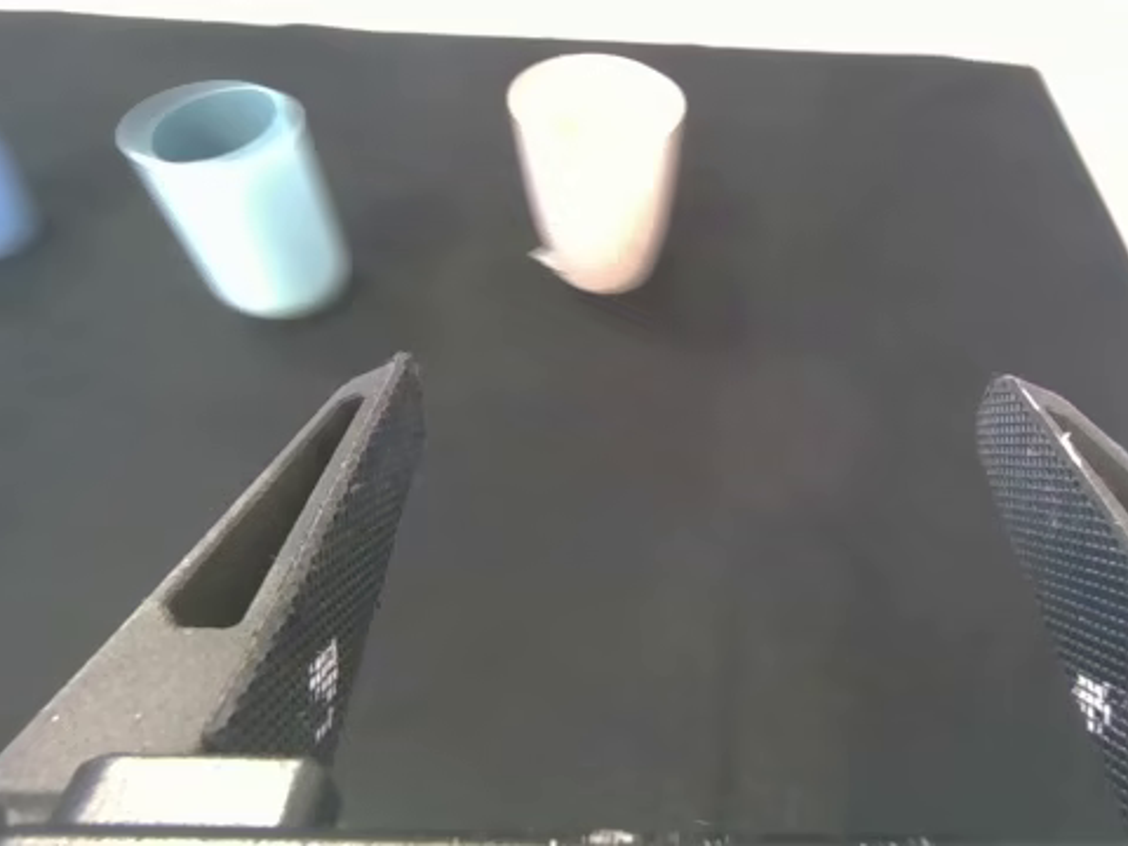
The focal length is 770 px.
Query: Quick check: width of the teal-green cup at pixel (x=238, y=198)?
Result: 78 millimeters
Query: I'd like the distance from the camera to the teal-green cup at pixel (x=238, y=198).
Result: 350 millimeters
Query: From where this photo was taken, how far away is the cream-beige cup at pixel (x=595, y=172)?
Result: 362 millimeters
